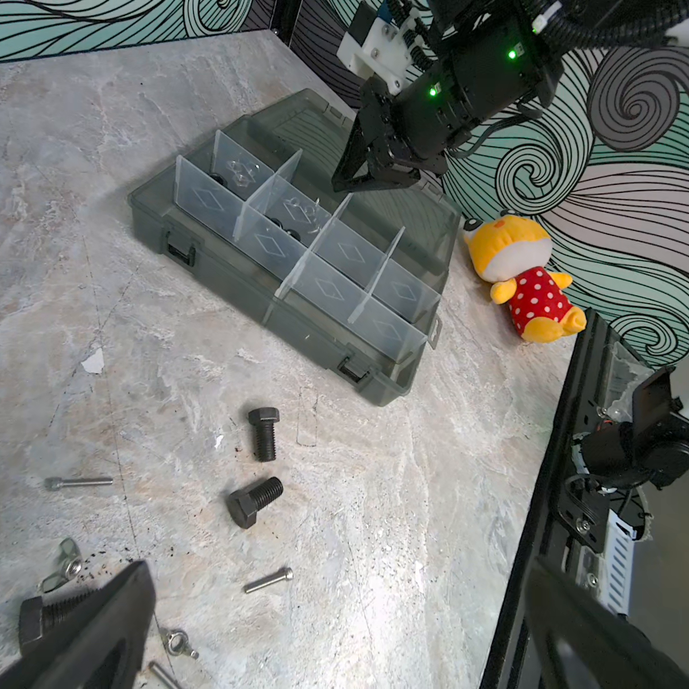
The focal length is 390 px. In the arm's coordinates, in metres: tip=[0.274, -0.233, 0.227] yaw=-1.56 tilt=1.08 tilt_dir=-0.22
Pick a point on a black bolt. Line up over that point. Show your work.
Black bolt: pixel (246, 500)
Where the gripper would land: (219, 597)
Gap right in the image: about 0.008 m
Gap up in the image: about 0.057 m
Image right, in the arm's axes = (cos(yaw), sin(yaw)) = (cos(-1.56), sin(-1.56)) = (0.011, -1.000)
Image up, in the arm's axes = (-sin(yaw), cos(yaw)) = (1.000, 0.011)
Move = gap right * image right + gap up * image up = 0.008 * (0.011, -1.000) + 0.057 * (1.000, 0.011) = (0.057, -0.007) m
Target = tip + move = (0.274, -0.233) + (0.057, -0.007) = (0.331, -0.240) m
Distance to move = sqrt(0.057^2 + (-0.007)^2) = 0.057 m
Lined up to begin with (within 0.02 m)? 0.057 >= 0.02, so no
